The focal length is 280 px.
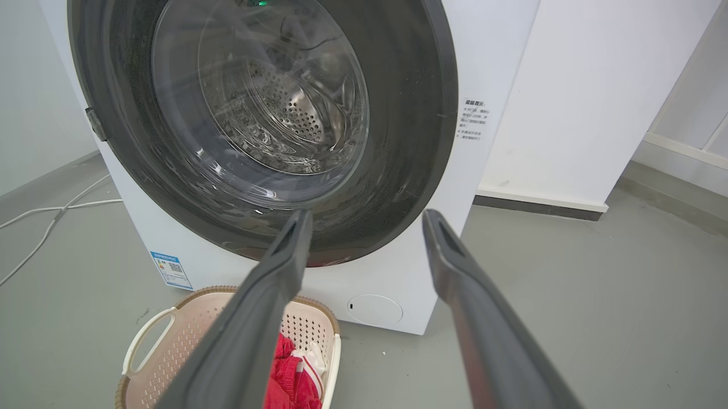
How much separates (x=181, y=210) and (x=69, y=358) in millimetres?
448

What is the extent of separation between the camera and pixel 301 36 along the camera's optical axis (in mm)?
342

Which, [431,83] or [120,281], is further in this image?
[120,281]

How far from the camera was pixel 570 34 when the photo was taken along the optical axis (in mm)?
731

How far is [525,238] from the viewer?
36.00 inches

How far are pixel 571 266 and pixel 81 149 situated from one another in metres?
1.820

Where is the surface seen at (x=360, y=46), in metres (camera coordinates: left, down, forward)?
(0.001, -0.161, 0.290)

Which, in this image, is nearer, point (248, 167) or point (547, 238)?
point (248, 167)

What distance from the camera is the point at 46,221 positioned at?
34.88 inches

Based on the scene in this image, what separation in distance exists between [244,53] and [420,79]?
24.5 cm

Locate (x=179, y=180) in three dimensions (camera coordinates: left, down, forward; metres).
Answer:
(0.284, -0.032, 0.434)

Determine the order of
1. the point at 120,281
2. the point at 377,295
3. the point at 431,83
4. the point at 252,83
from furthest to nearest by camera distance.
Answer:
the point at 120,281, the point at 377,295, the point at 252,83, the point at 431,83

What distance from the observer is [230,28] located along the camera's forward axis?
34.9 centimetres

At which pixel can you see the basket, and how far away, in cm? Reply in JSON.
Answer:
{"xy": [170, 341], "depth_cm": 48.0}

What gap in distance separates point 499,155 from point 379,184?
74.6 cm

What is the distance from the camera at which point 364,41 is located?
0.936ft

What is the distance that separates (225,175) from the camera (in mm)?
446

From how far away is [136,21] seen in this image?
0.323 meters
